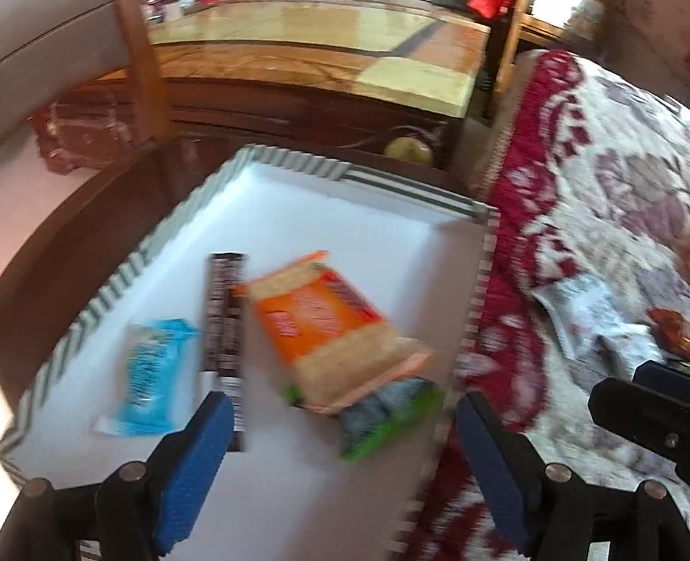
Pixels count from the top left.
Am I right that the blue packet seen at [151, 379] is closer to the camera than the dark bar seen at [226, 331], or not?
Yes.
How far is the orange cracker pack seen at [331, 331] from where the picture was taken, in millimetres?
Somewhere near 187 millimeters.
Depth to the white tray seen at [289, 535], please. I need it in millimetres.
Somewhere near 155 millimeters.
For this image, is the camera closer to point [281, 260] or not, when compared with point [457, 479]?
No.
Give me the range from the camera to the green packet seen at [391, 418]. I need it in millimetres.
Roughly 173 millimeters.
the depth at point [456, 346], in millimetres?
About 228 millimeters.
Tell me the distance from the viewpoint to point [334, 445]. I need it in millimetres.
It's 188 millimeters away.
